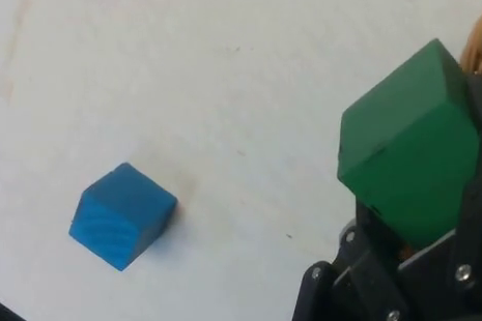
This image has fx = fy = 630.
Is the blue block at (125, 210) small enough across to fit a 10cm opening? Yes.
